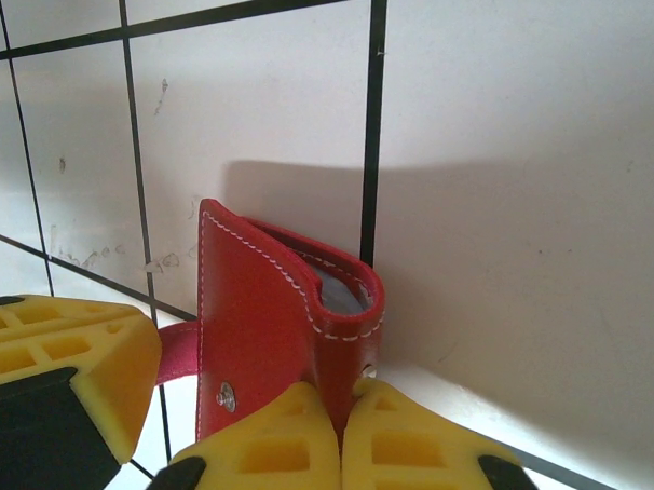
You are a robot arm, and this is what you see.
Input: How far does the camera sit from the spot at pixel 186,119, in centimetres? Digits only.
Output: 13.8
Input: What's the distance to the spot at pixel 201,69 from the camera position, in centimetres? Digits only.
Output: 12.9
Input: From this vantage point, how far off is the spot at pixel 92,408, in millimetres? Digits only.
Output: 103
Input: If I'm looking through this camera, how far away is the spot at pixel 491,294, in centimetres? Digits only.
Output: 9.1
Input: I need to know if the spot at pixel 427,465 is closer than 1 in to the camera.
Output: No
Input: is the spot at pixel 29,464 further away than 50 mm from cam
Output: Yes
